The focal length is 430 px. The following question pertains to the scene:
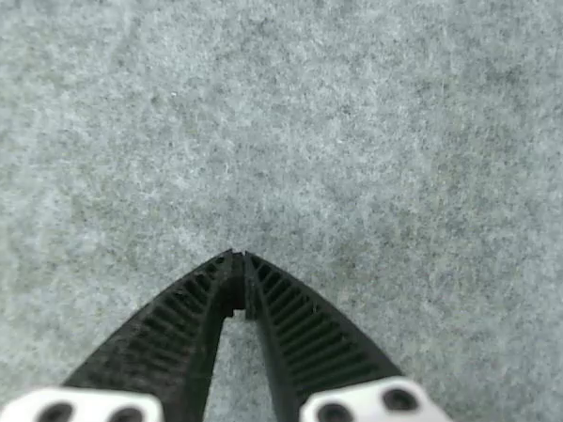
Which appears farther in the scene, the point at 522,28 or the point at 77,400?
the point at 522,28

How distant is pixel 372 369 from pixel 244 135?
0.084m

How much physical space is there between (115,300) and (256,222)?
0.051m

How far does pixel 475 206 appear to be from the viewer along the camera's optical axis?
0.469 ft

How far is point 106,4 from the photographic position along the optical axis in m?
0.138

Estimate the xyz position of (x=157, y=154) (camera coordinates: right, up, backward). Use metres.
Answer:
(-0.040, 0.018, -0.137)

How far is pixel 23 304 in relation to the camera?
0.133 meters

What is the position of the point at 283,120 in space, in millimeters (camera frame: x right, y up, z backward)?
(1, 30, -140)

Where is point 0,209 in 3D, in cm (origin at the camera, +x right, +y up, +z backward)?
(-8.9, 0.1, -13.4)

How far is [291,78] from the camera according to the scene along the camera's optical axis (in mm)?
140

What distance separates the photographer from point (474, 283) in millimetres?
142

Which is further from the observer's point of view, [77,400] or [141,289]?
[141,289]

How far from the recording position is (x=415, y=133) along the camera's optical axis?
0.142m

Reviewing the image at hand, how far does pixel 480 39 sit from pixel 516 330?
0.321 feet

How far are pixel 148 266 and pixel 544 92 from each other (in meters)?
0.144

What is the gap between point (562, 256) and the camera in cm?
14.4

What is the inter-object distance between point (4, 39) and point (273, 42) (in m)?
0.087

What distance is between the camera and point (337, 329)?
94 millimetres

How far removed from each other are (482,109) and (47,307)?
15.5 cm

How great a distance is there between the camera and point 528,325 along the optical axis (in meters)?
0.142
